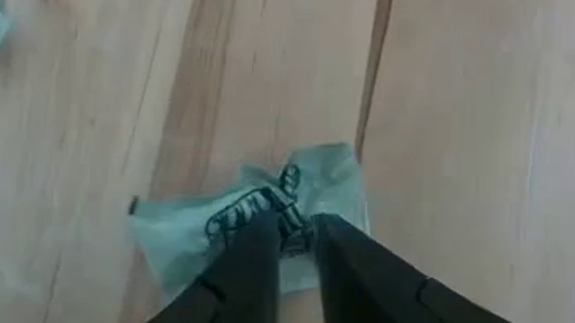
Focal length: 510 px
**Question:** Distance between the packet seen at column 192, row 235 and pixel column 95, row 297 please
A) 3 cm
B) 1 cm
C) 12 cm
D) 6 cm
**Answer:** A) 3 cm

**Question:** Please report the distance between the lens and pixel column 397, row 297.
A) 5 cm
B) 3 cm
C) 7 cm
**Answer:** C) 7 cm

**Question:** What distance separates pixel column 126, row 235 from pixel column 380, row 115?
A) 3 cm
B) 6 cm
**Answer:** B) 6 cm

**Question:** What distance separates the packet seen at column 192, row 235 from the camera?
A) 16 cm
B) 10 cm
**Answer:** B) 10 cm

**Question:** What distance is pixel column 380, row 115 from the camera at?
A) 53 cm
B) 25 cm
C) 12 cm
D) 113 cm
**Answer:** C) 12 cm

